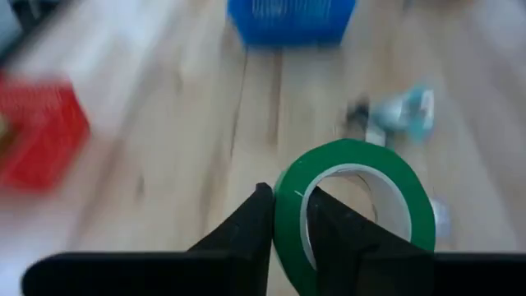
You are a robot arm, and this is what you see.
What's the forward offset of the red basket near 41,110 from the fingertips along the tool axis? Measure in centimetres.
Still 18.6 cm.
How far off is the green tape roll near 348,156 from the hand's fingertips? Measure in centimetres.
The fingertips are 2.8 cm from the green tape roll near 348,156.
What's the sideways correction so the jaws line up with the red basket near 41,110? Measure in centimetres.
Should be 25.5 cm to the left.
